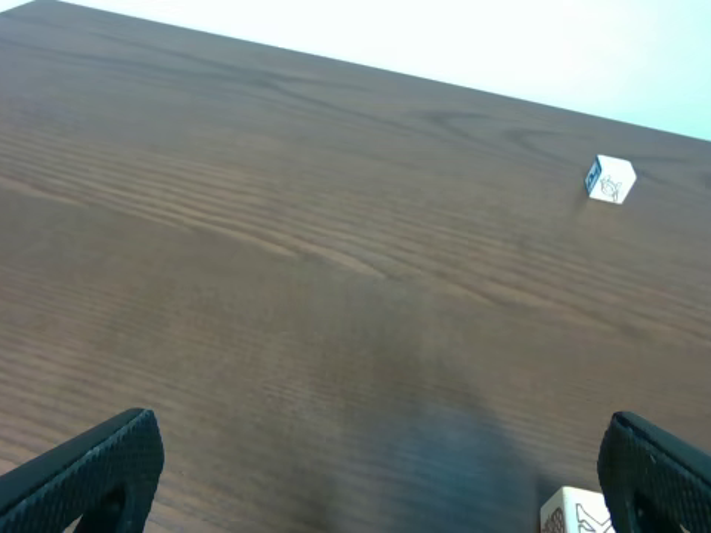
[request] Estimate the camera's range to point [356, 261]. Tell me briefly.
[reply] The z-distance from the camera to point [356, 261] is 33.6cm.
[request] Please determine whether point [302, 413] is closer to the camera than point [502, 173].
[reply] yes
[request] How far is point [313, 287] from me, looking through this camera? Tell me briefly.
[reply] The camera depth at point [313, 287] is 31.4cm.
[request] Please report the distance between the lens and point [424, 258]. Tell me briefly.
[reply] Along the camera's viewing axis, point [424, 258] is 34.5cm out.
